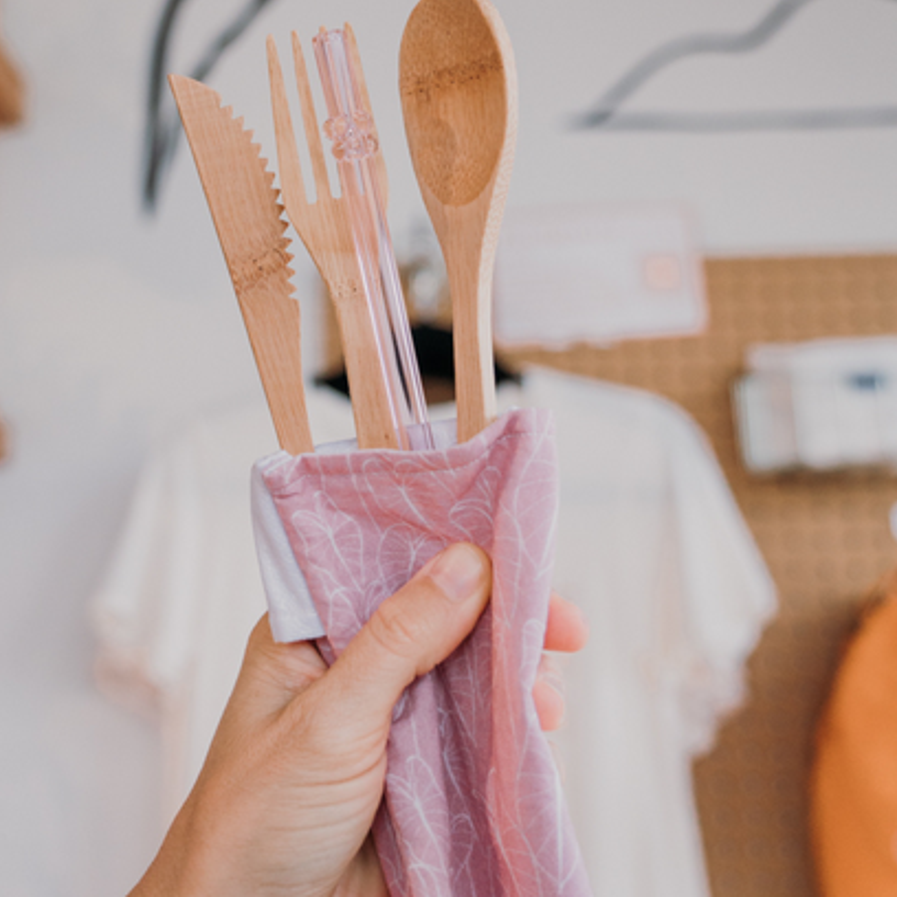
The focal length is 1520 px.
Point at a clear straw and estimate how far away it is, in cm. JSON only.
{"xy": [370, 231], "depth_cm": 45.6}
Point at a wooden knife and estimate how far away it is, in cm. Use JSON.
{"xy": [249, 249], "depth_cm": 44.9}
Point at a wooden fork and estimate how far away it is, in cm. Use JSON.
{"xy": [333, 253], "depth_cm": 45.7}
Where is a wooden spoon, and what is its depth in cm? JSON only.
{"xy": [462, 163], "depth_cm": 44.4}
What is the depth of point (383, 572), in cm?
46.1
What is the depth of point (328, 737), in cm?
44.8
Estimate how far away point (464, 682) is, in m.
0.460
